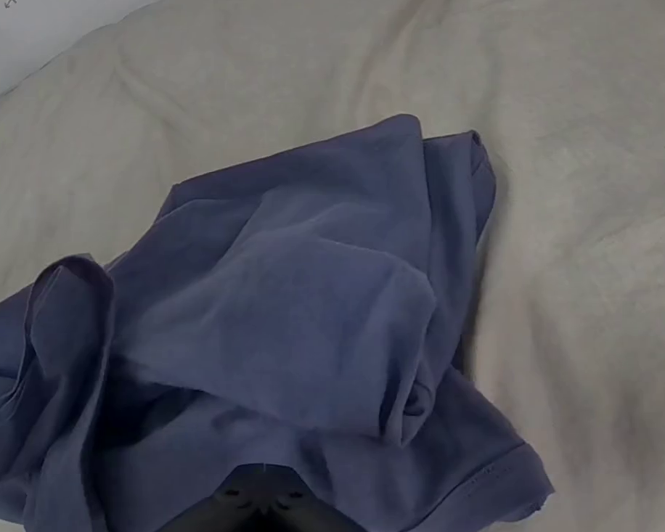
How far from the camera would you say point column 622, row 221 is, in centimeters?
17.7 centimeters
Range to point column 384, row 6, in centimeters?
36.2 centimeters
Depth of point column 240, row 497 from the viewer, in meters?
0.079 meters
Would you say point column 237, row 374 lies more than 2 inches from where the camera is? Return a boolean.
true
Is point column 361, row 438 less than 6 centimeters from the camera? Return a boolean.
false
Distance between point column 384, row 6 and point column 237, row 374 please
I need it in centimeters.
38.4 centimeters
